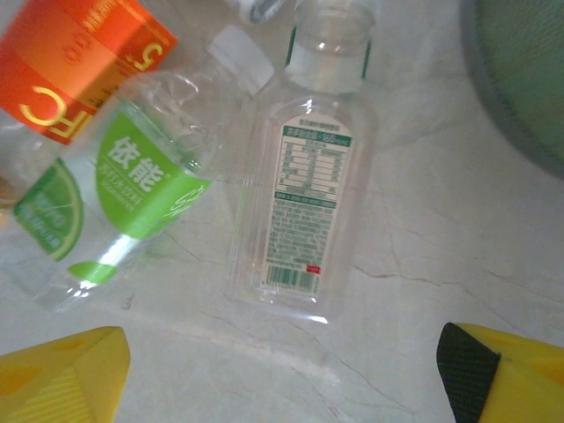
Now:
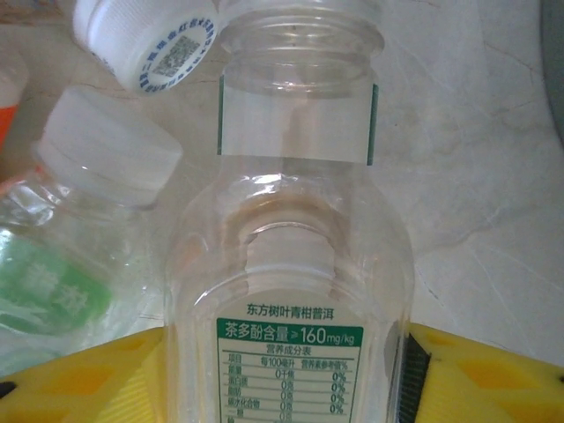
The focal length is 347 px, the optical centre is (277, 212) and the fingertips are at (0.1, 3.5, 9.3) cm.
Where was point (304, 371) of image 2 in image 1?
[321, 156]
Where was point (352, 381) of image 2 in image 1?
[343, 164]
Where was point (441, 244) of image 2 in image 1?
[402, 142]
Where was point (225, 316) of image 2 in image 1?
[288, 125]
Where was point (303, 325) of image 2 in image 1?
[324, 132]
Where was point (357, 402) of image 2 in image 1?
[344, 176]
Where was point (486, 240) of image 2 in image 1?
[429, 140]
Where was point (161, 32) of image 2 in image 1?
out of view
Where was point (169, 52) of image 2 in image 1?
[264, 3]
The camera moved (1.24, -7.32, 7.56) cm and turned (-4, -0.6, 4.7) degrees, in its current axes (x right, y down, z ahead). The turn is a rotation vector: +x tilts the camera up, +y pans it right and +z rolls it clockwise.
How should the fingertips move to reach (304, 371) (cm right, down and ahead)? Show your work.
In image 1: (321, 156)
Lens distortion: small
With the camera's turn undone = (321, 156) rotated by (4, 0.6, -4.7) degrees = (320, 127)
Parallax in y = 127 - 371 = -244 px
Pixels from centre = 127 - 212 = -85 px
Depth = (focal length · move down - pixels from centre · move ahead) / parallax = (347 · (-7.32) - (-85) · 7.56) / (-244) = (-2540.04 - (-642.6)) / (-244) = -1897.44 / (-244) = 7.8 cm
Right of the camera = (x - centre x) · depth / focal length = (304 - 277) · 7.8 / 347 = 0.6 cm
Down from the camera = (y - centre y) · depth / focal length = (371 - 212) · 7.8 / 347 = 3.6 cm
From the fingertips = (right, down, depth) - fingertips = (0.6, 3.6, 7.8) - (0.1, 3.5, 9.3) = (0.5, 0.1, -1.5) cm
If I closed now, would that point be between the fingertips? yes
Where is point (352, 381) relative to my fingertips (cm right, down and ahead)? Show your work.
In image 1: (343, 164)
Lens distortion: small
With the camera's turn undone = (343, 164) rotated by (4, 0.6, -4.7) degrees = (342, 133)
Parallax in y = 133 - 381 = -248 px
Pixels from centre = 133 - 212 = -79 px
Depth = (focal length · move down - pixels from centre · move ahead) / parallax = (347 · (-7.32) - (-79) · 7.56) / (-248) = (-2540.04 - (-597.24)) / (-248) = -1942.8 / (-248) = 7.8 cm
Right of the camera = (x - centre x) · depth / focal length = (352 - 277) · 7.8 / 347 = 1.7 cm
Down from the camera = (y - centre y) · depth / focal length = (381 - 212) · 7.8 / 347 = 3.8 cm
From the fingertips = (right, down, depth) - fingertips = (1.7, 3.8, 7.8) - (0.1, 3.5, 9.3) = (1.6, 0.3, -1.5) cm
If I closed now, would that point be between the fingertips? yes
